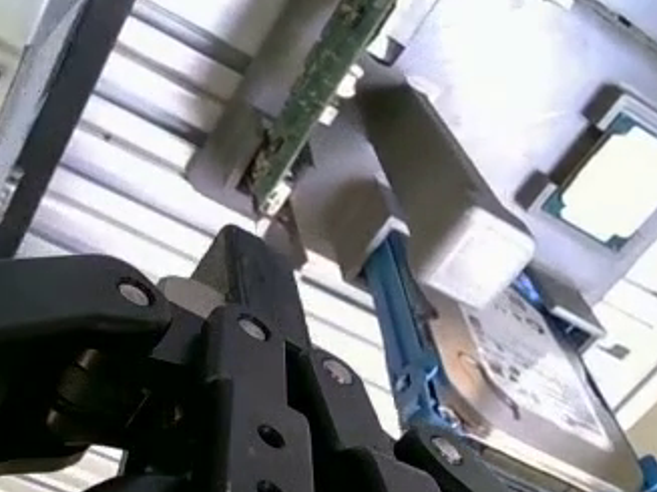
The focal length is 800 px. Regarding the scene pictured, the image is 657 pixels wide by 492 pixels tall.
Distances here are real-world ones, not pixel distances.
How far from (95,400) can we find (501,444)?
0.640 ft

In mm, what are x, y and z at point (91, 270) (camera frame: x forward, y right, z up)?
(107, -33, -3)

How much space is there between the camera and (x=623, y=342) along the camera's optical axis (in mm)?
450

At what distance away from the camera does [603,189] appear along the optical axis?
0.380 metres

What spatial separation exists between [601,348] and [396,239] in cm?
16.0

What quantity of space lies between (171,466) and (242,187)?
9.52 inches

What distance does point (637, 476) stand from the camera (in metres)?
0.307

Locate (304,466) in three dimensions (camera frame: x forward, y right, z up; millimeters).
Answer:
(88, -3, -25)

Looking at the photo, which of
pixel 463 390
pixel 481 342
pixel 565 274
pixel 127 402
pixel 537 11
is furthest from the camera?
pixel 565 274

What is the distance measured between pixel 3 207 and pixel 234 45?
12.4 cm

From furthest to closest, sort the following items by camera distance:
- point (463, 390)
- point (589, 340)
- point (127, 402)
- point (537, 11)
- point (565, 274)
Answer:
1. point (565, 274)
2. point (589, 340)
3. point (537, 11)
4. point (463, 390)
5. point (127, 402)

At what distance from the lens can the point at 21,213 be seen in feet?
1.149

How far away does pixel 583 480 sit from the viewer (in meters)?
0.283

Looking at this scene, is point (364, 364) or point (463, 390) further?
point (364, 364)

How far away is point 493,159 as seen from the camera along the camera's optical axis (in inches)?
15.05

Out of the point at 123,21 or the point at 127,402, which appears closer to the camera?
the point at 127,402

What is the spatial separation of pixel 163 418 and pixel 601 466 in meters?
0.231

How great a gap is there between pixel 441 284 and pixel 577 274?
0.192m

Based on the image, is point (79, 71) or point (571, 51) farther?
point (571, 51)

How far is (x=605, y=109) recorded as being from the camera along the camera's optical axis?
1.221ft

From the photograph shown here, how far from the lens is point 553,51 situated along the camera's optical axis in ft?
1.189

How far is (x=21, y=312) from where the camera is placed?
0.090 metres

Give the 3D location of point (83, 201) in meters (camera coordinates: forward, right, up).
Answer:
(0.374, -0.118, 0.022)
